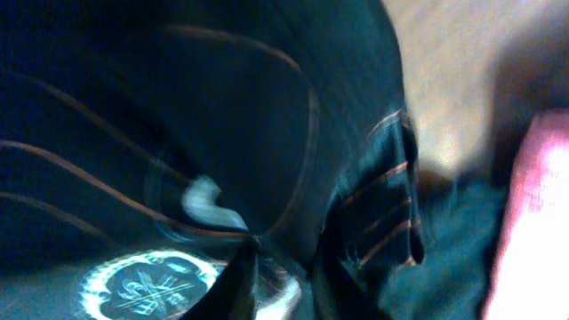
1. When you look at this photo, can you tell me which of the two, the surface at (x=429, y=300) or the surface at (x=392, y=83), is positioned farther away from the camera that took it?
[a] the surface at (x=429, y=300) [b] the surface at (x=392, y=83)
a
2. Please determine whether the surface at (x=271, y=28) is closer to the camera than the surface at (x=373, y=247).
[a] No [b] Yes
b
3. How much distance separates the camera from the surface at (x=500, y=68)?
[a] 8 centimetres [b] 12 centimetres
a
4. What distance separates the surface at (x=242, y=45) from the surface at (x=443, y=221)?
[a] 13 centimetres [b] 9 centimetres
b
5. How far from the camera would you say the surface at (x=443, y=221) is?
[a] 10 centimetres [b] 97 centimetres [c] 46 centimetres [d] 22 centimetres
a
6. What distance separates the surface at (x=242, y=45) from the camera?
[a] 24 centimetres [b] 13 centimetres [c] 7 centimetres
c
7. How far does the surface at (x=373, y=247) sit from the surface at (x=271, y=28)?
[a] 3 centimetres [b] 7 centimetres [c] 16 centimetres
b
